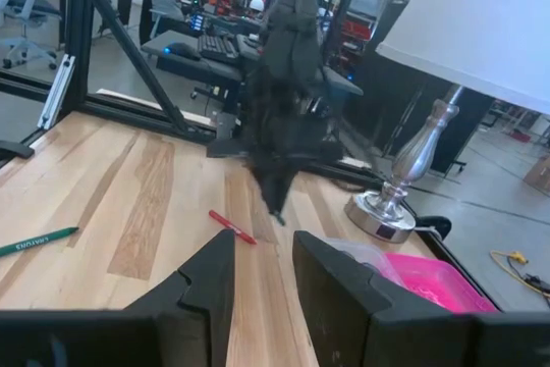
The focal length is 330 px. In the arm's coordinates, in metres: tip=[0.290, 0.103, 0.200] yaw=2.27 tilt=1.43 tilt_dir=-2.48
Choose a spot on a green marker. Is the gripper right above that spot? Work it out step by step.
Green marker: pixel (42, 240)
Spot straight below the gripper: below the image
Error right in the image ≈ -0.162 m
Error up in the image ≈ 0.200 m
Image right, in the arm's axes = (cos(yaw), sin(yaw)) = (cos(2.27), sin(2.27)) = (-0.644, 0.765)
Image up, in the arm's axes = (-sin(yaw), cos(yaw)) = (-0.765, -0.644)
Move = error right × image right + error up × image up = -0.162 × (-0.644, 0.765) + 0.200 × (-0.765, -0.644) = (-0.049, -0.253) m
New position = tip + move = (0.290, 0.103) + (-0.049, -0.253) = (0.241, -0.150) m
Length of the move = √((-0.049)² + (-0.253)²) = 0.258 m
Lined up (within 0.02 m)? 0.258 ≥ 0.02, so no
